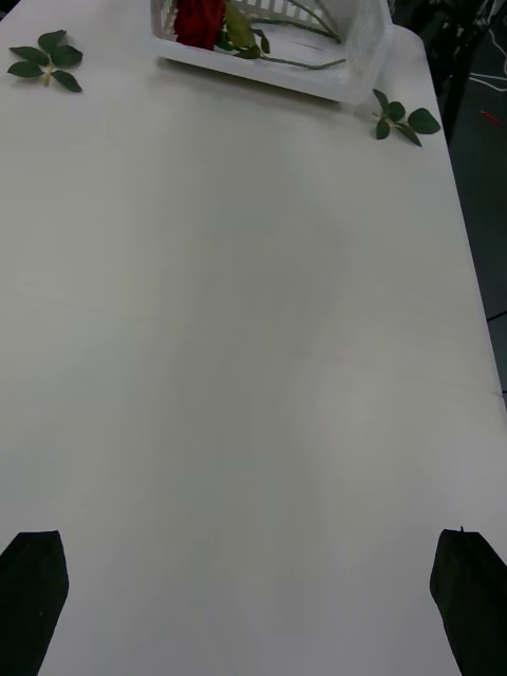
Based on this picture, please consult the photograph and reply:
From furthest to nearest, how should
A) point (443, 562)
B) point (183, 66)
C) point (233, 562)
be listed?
point (183, 66), point (233, 562), point (443, 562)

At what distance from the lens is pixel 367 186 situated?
23.39 inches

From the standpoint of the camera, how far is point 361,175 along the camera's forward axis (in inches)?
23.78

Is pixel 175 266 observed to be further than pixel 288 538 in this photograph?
Yes

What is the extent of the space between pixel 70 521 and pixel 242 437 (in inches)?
5.95

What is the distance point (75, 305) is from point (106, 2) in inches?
24.69

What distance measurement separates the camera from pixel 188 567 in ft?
1.026

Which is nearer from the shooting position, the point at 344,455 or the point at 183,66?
the point at 344,455

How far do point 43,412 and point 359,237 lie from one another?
41.6cm

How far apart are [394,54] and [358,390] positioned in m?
0.777

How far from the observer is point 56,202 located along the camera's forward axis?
46.3 cm

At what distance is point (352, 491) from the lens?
0.368 m

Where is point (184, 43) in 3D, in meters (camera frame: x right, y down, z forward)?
(-0.101, -0.444, 0.617)

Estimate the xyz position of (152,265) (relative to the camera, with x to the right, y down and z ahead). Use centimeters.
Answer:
(-10.6, -7.8, 44.6)

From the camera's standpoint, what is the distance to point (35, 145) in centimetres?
50.0

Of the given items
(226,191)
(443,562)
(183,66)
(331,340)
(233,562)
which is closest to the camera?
(443,562)

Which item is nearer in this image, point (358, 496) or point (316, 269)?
point (358, 496)

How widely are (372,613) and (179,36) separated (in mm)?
765

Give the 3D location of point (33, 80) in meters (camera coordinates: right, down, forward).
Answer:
(-0.297, -0.352, 0.559)

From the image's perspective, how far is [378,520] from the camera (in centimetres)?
36.0

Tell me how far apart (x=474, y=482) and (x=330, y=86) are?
0.584 meters

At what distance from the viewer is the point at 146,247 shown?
457mm

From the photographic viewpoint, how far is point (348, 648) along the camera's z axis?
0.308 m
